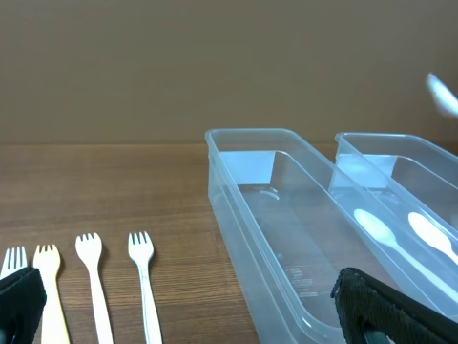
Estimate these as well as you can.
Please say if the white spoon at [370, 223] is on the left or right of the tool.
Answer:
Right.
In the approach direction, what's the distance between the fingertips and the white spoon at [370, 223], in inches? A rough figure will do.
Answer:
8 in.
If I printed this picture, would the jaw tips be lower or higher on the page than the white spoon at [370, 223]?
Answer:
Lower.
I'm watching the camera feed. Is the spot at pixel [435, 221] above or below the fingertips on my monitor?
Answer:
Above.
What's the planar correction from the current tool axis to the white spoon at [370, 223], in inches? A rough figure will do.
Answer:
Right: 7 in / down: 5 in.
